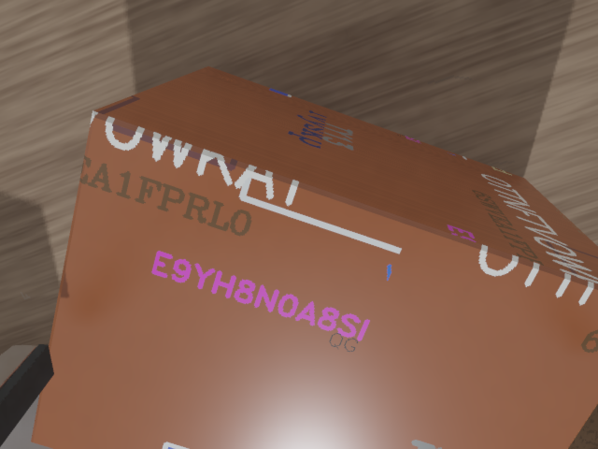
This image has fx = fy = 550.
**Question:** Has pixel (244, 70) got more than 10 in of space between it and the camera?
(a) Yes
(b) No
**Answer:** (b)

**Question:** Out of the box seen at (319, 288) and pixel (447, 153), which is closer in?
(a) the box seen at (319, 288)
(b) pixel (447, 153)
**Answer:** (a)

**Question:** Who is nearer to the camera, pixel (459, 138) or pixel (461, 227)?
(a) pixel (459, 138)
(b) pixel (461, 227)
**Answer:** (b)

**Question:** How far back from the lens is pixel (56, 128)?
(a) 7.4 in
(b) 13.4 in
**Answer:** (a)

